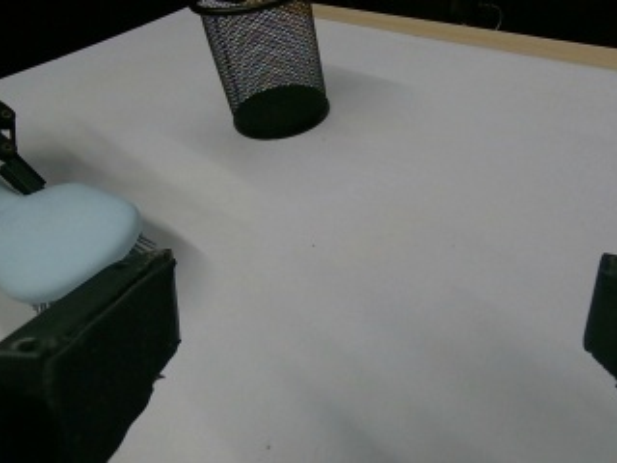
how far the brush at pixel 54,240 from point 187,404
0.112 metres.
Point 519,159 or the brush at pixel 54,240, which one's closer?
The brush at pixel 54,240.
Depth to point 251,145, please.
0.337 metres.
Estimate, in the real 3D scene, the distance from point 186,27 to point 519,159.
0.510 metres.
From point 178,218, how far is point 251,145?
0.089 metres.
